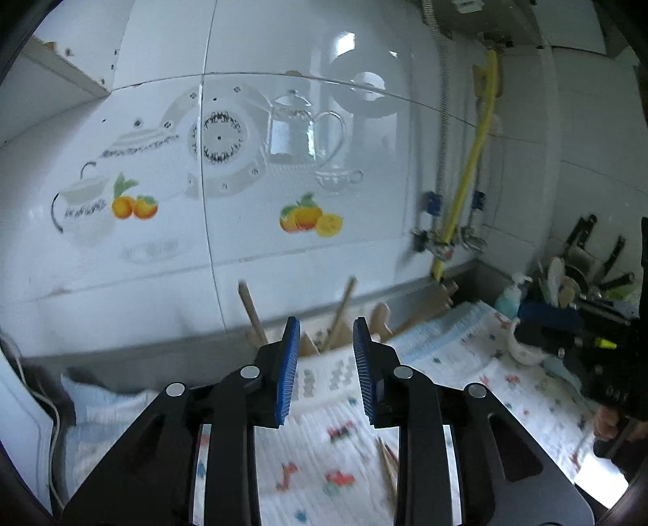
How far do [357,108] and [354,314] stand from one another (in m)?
0.309

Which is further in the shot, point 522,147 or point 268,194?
point 522,147

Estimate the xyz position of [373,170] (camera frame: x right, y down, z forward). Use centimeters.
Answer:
(7.3, -14.2, 36.9)

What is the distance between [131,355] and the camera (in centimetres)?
26.9

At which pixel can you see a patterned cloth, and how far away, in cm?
(316, 457), 26.4 cm

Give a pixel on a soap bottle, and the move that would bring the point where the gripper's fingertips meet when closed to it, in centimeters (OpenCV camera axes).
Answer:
[511, 297], offset (44.0, 5.0, 34.0)

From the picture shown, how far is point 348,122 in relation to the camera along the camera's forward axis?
0.319 meters

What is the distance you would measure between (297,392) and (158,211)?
29.5cm

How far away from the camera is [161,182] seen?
238 mm

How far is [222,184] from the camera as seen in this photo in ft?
0.909

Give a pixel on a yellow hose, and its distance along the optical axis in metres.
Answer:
[465, 182], 0.414 metres

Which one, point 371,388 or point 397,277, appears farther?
point 397,277

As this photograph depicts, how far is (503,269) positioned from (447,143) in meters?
0.371

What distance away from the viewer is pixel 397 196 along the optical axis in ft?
1.346

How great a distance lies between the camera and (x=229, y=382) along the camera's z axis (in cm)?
7.4

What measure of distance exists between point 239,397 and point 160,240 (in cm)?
27.5

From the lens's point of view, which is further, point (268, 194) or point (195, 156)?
point (268, 194)

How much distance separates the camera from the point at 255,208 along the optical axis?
30.9 centimetres

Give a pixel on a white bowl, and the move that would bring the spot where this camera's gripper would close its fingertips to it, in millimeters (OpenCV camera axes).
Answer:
(524, 352), offset (404, 150, 234)

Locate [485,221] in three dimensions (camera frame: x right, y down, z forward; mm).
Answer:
(433, -110, 574)

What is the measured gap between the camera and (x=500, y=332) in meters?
0.462

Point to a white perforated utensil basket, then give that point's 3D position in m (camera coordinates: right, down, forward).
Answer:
[324,376], at (-0.003, 0.151, 0.305)
